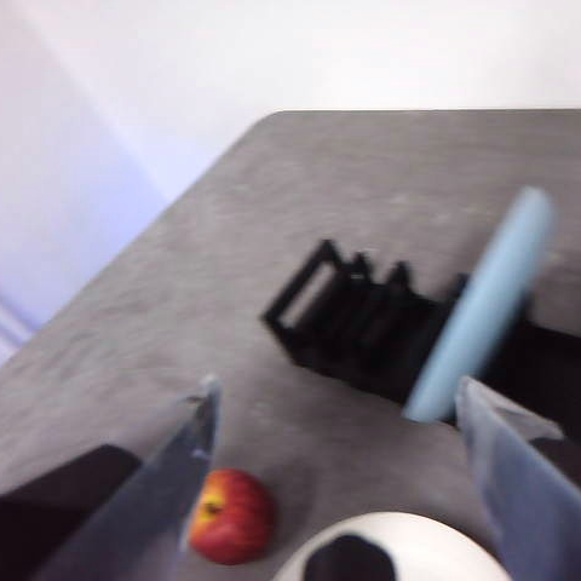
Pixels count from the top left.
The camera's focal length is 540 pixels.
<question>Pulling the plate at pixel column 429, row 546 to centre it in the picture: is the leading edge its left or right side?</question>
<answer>left</answer>
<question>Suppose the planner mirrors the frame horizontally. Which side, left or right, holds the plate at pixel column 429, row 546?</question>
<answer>left</answer>
